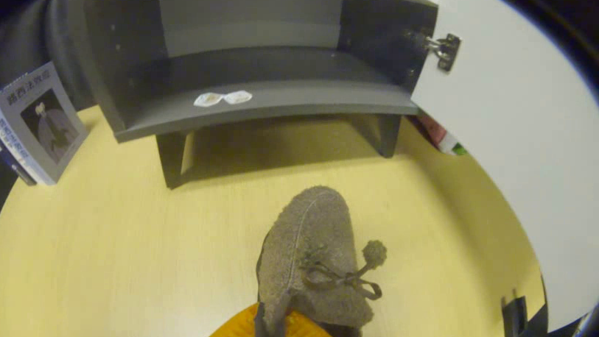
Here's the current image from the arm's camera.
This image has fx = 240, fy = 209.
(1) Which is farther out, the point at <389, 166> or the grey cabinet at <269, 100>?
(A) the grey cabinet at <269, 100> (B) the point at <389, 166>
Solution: (B)
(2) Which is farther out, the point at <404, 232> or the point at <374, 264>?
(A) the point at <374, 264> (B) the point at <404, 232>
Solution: (B)
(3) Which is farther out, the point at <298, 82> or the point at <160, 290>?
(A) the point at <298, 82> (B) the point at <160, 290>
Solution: (A)
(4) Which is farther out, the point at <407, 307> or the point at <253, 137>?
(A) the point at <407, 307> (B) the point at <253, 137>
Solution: (B)
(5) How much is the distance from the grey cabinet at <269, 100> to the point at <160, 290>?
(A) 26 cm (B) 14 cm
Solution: (A)
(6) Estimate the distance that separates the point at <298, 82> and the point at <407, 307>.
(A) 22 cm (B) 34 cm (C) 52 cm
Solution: (B)
